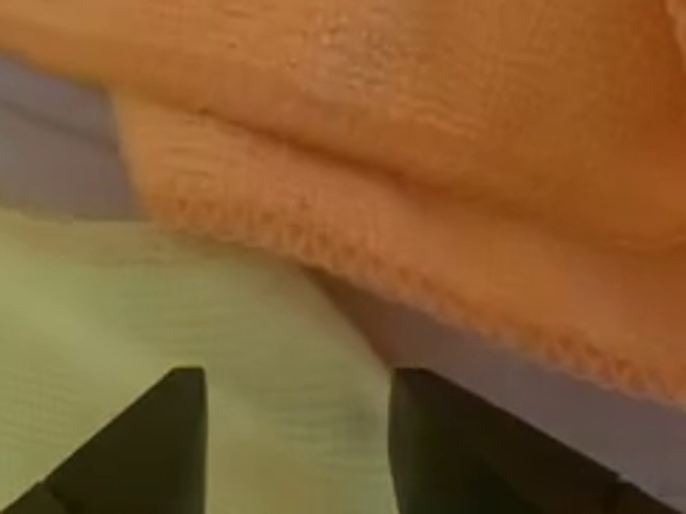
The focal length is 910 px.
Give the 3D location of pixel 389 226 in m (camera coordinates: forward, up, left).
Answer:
(0.119, 0.004, -0.006)

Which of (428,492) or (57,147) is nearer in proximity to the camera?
(428,492)

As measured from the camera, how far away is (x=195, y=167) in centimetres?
11.8

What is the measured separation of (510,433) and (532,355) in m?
0.04

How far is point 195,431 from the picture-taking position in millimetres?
87

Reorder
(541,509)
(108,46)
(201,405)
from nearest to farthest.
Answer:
(541,509) < (201,405) < (108,46)

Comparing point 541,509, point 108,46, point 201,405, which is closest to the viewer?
point 541,509

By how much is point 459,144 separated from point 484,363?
3.2 centimetres

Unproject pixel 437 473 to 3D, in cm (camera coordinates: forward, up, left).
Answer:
(9.0, -2.1, -0.9)

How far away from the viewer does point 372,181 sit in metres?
0.12

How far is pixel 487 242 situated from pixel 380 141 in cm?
1.9

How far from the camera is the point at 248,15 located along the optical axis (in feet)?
0.37

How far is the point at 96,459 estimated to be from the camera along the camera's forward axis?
77mm

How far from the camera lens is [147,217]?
5.29 inches

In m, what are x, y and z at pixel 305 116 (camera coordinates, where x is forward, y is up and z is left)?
(0.114, 0.018, 0.005)

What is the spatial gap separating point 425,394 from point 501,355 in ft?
0.11

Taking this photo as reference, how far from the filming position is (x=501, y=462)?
81 mm

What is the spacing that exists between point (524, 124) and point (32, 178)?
0.07 meters

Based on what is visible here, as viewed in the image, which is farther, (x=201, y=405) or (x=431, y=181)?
(x=431, y=181)

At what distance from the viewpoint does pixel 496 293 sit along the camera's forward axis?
4.76 inches

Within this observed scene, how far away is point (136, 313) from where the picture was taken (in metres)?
0.13

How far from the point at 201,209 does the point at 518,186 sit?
40mm

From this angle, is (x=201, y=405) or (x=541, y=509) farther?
(x=201, y=405)
